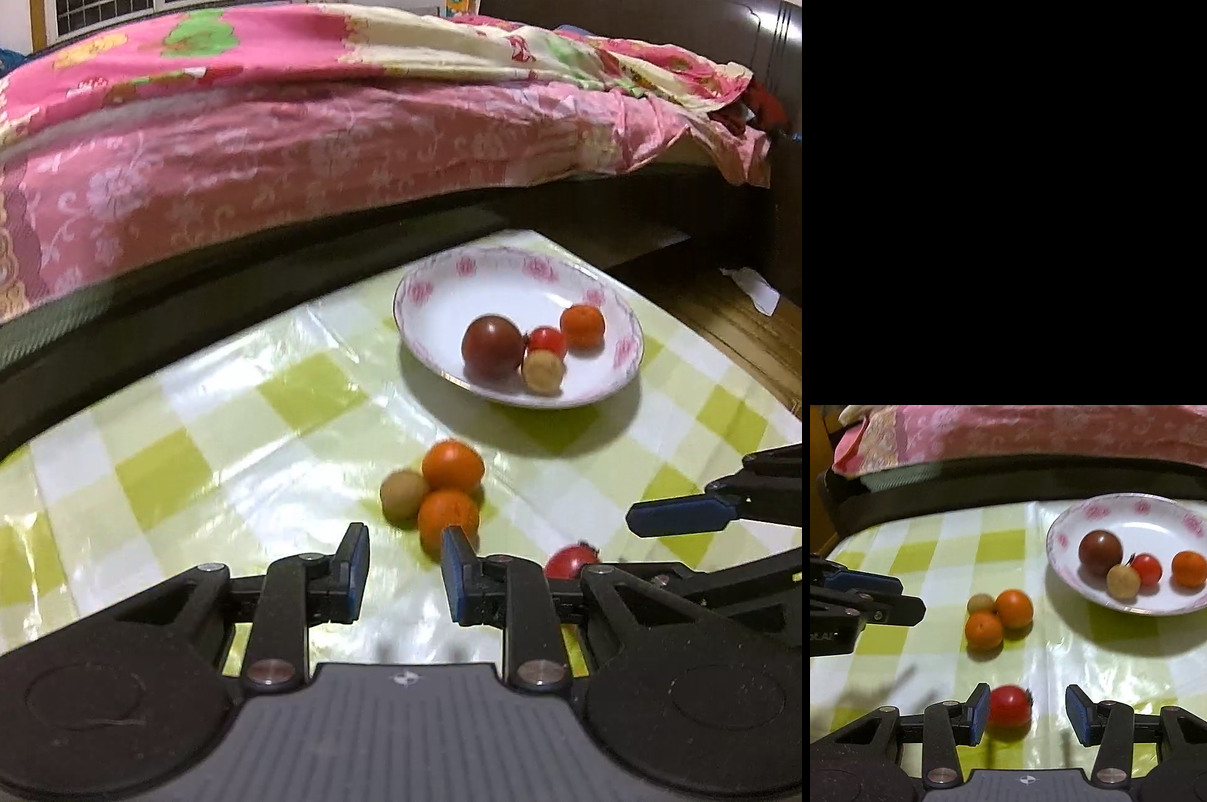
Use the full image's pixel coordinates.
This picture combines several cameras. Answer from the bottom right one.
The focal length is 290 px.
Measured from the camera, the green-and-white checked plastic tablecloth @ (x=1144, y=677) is 0.190 m away.
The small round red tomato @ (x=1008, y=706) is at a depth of 0.158 m.
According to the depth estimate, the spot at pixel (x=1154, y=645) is 0.205 m from the camera.
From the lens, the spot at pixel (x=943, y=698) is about 0.212 m away.
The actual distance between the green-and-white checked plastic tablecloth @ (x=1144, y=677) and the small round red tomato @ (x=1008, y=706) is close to 0.105 m.
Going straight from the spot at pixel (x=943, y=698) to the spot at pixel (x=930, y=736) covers 0.146 m.
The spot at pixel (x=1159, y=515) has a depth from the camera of 0.287 m.
